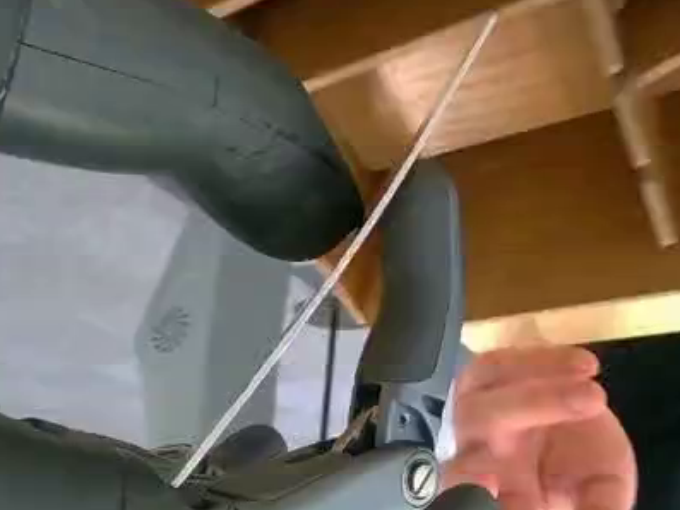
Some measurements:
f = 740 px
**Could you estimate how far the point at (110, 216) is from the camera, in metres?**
2.09

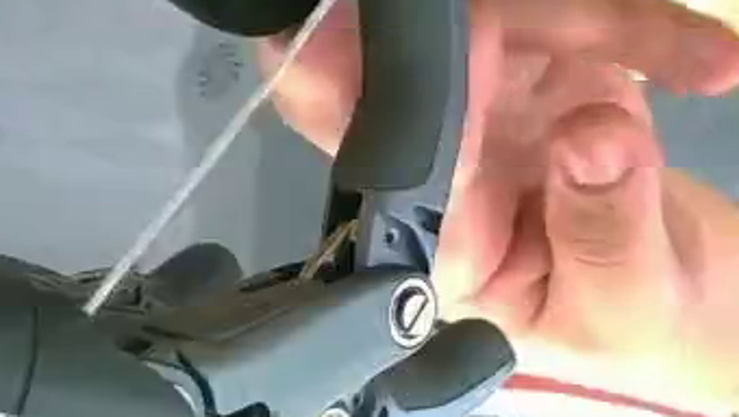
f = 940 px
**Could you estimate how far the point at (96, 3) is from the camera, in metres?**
2.37

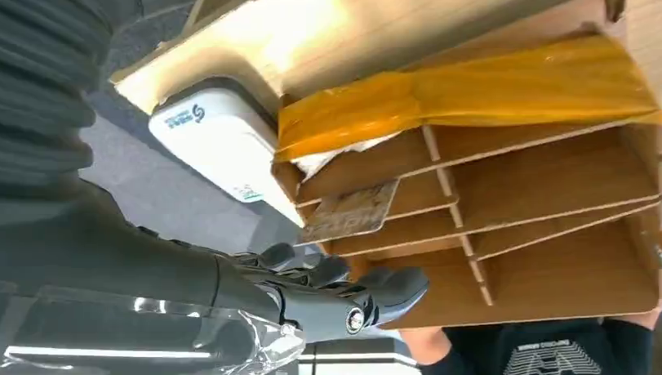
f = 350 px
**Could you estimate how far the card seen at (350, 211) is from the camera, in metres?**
0.20

